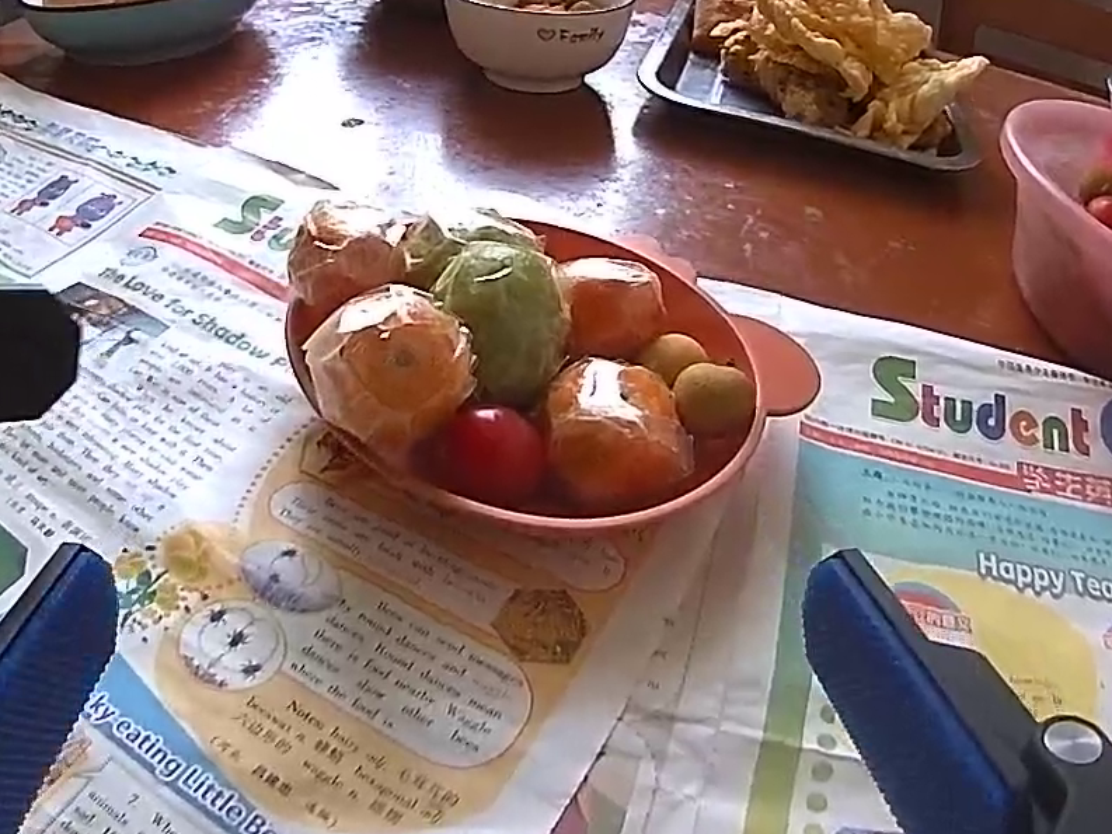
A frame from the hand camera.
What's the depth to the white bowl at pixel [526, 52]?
46.0 cm
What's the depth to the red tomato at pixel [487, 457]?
22.8 cm
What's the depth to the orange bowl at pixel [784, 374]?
25.8 cm
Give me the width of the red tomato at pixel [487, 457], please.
3.1 cm
